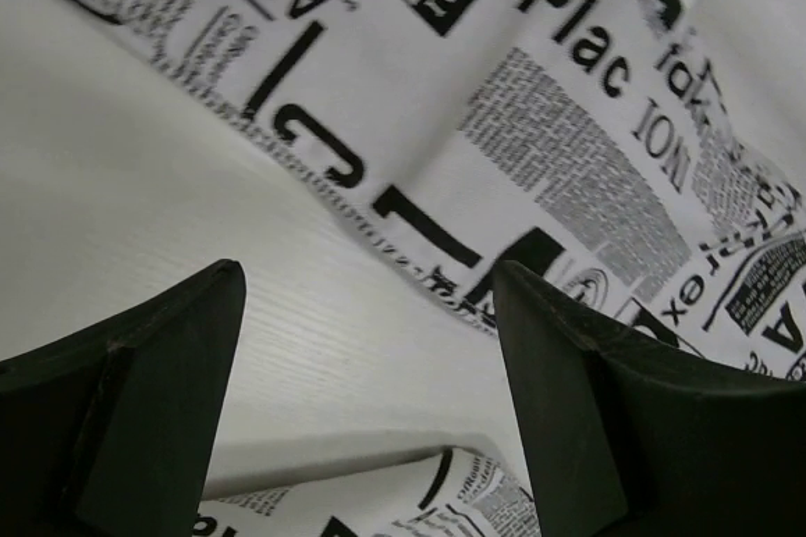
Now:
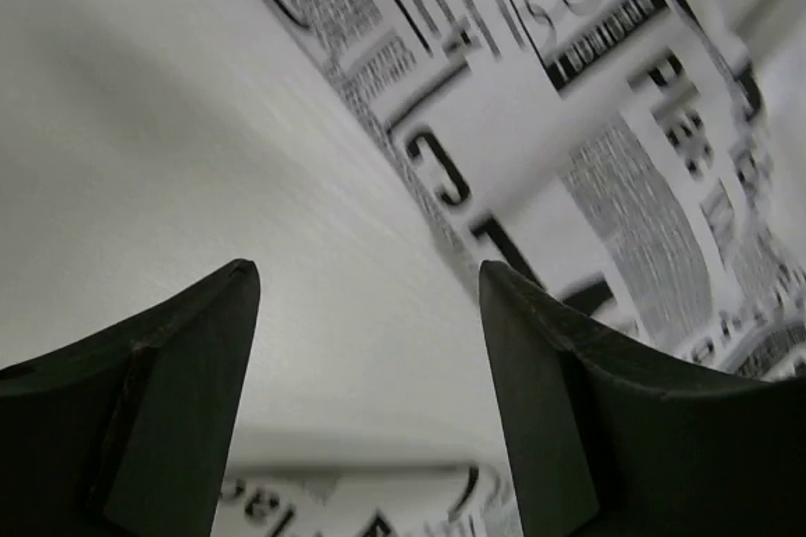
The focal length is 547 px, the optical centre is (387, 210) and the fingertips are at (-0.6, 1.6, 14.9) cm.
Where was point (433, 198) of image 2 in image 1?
[321, 177]
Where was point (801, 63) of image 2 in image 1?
out of view
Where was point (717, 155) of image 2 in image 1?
[638, 70]
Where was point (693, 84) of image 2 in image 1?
out of view
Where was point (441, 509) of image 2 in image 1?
[411, 503]
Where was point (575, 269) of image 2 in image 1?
[507, 229]
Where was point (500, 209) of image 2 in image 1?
[402, 177]
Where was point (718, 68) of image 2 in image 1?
out of view
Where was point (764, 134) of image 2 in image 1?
[688, 32]
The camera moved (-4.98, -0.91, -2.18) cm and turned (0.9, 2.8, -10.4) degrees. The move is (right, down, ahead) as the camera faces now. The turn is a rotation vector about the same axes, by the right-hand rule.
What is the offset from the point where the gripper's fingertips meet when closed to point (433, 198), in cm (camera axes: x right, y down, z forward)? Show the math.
Match in image 1: (321, 177)
Lens distortion: small
Corrected for the turn = (321, 177) rotated by (-0.9, -2.8, 10.4) degrees = (300, 172)
Parallax in x = 300 - 433 = -133 px
Pixels from centre = 300 - 387 = -87 px
Depth = (focal length · move right - pixels from centre · move ahead) / parallax = (547 · (-4.98) - (-87) · (-2.18)) / (-133) = (-2724.06 - 189.66) / (-133) = -2913.72 / (-133) = 21.9 cm
Right of the camera = (x - centre x) · depth / focal length = (433 - 387) · 21.9 / 547 = 1.8 cm
Down from the camera = (y - centre y) · depth / focal length = (198 - 210) · 21.9 / 547 = -0.5 cm
From the fingertips = (right, down, depth) - fingertips = (1.8, -0.5, 21.9) - (-0.6, 1.6, 14.9) = (2.4, -2.1, 7.0) cm
Between the fingers? no
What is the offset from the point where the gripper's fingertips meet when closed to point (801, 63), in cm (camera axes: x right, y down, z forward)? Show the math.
Match in image 1: out of view, so can't triangulate
Depth by eye ≈ 23.9 cm
Right of the camera ≈ 18.3 cm
Down from the camera ≈ -6.6 cm
From the fingertips = (right, down, depth) - fingertips = (18.3, -6.6, 23.9) - (-0.6, 1.6, 14.9) = (18.9, -8.2, 9.0) cm
Between the fingers? no
